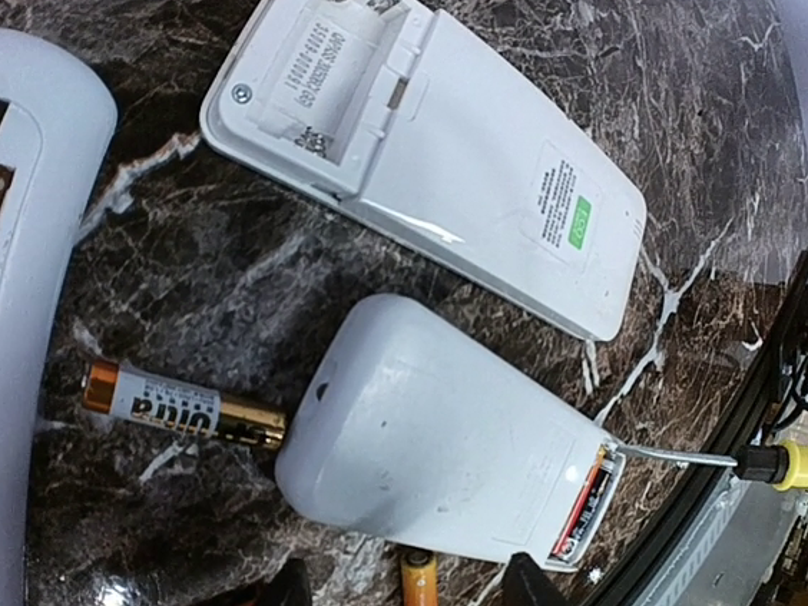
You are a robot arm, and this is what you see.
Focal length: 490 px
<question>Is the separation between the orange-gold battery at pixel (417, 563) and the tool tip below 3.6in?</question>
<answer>yes</answer>
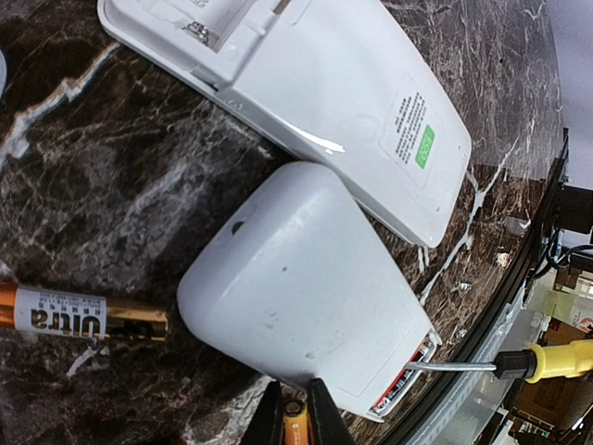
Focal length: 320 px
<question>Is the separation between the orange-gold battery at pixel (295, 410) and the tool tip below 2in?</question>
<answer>yes</answer>
